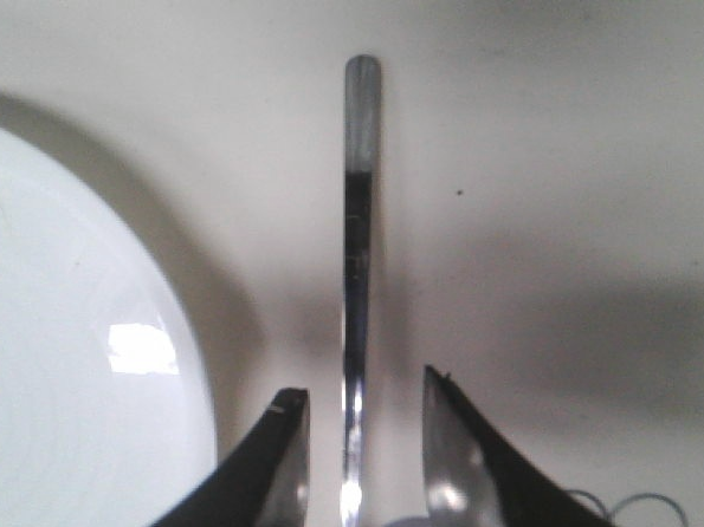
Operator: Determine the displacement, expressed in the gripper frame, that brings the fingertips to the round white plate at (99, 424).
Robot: 7.9 centimeters left, 3.2 centimeters down, 4.7 centimeters forward.
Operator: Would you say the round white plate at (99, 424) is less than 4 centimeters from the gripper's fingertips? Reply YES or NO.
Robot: NO.
